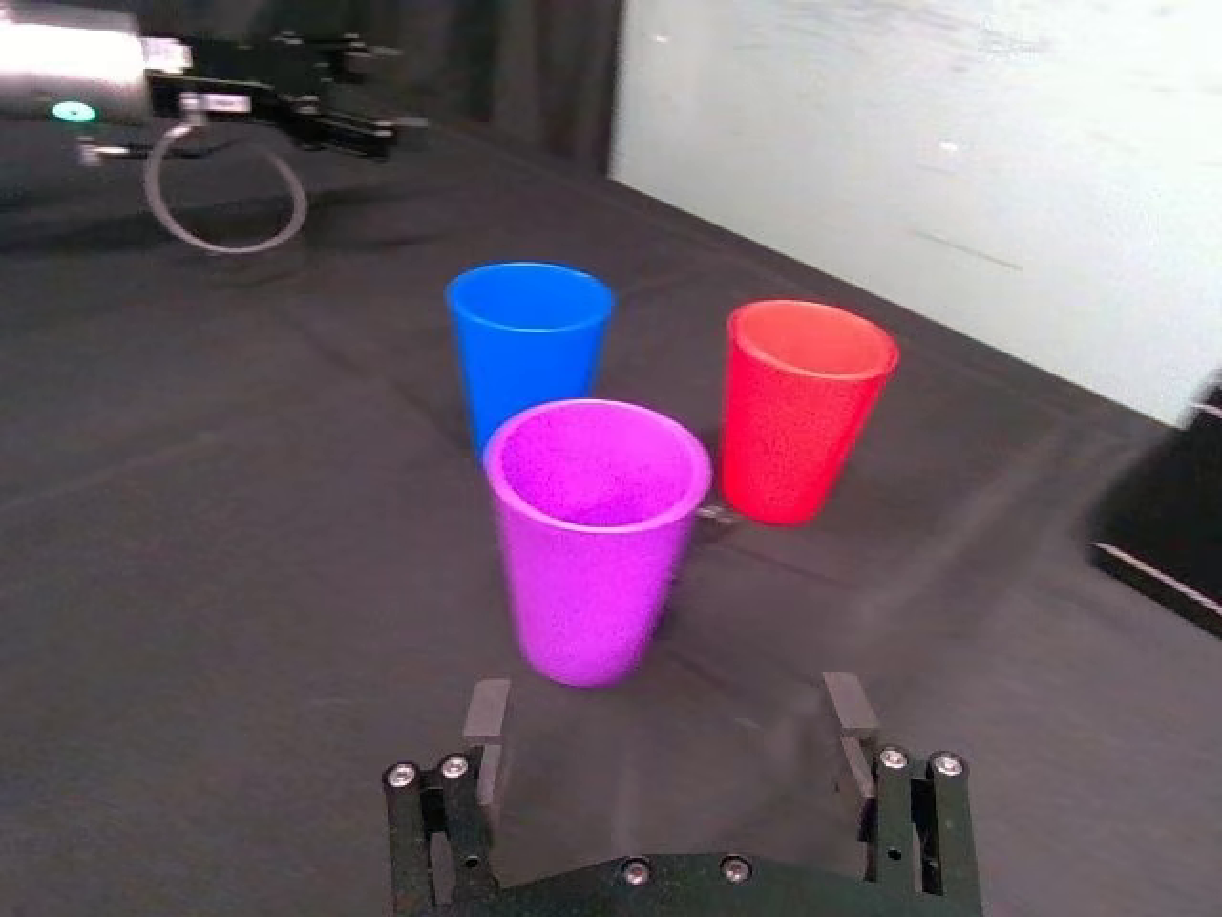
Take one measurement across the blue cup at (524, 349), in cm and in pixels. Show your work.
Real size ≈ 5.9 cm
Edges: (460, 362), (604, 335)
Size in the image = sqrt((604 - 460)^2 + (362 - 335)^2) = 147 px
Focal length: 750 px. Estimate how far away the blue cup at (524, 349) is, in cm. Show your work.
Depth = focal length * real size / size in the image = 750 * 5.9 / 147 = 30.1 cm
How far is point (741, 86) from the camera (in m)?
0.885
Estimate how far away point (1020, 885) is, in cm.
21.8
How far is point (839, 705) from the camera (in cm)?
16.5
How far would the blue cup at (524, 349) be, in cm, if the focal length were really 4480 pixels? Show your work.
Depth = focal length * real size / size in the image = 4480 * 5.9 / 147 = 179.8 cm
